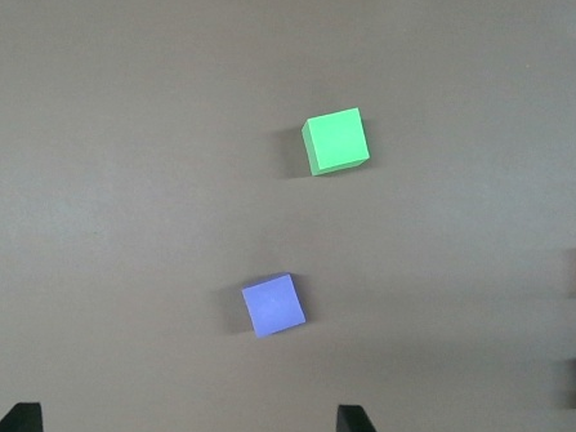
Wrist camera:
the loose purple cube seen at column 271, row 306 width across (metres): 0.060
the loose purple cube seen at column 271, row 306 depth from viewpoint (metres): 0.586
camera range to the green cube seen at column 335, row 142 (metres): 0.580
